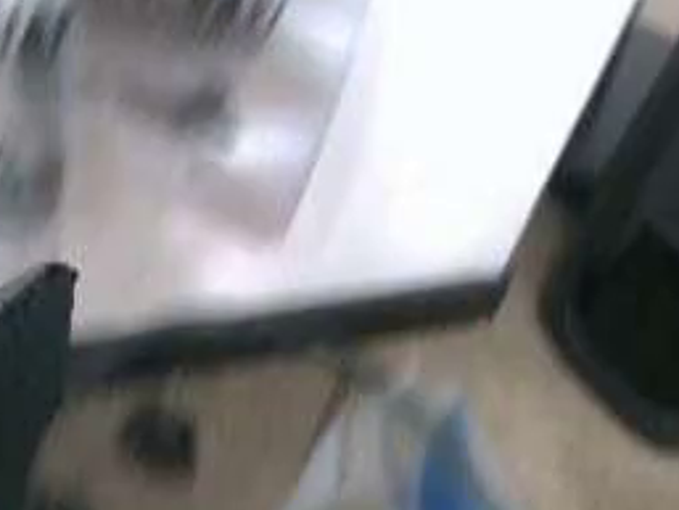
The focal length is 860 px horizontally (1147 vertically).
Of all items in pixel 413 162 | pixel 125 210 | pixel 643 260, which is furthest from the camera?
pixel 643 260

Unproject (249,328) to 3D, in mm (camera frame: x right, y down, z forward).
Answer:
(-76, 48, 737)

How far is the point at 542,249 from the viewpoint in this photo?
106.6 centimetres

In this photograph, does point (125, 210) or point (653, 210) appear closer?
point (125, 210)

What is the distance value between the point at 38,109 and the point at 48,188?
38 millimetres

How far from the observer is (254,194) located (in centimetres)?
56.5

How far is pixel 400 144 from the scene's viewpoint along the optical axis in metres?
0.715

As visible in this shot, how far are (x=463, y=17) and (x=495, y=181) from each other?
0.176 meters

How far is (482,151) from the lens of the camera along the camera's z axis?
78.3 cm

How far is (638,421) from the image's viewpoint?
924 mm

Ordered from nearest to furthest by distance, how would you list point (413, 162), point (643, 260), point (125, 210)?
point (125, 210) → point (413, 162) → point (643, 260)

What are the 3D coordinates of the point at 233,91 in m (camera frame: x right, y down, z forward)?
(-0.064, -0.074, 0.526)

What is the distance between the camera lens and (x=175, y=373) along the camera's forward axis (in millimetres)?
715

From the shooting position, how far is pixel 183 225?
641 mm

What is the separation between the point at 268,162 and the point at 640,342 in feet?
1.707

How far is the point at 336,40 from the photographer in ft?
1.695

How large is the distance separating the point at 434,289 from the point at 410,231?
0.288 ft

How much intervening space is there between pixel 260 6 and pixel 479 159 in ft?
1.118

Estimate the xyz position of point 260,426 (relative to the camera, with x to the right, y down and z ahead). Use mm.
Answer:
(-67, 111, 733)

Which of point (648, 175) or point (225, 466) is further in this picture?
point (648, 175)

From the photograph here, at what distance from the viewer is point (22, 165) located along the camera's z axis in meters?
0.437

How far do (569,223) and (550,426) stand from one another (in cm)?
27.2
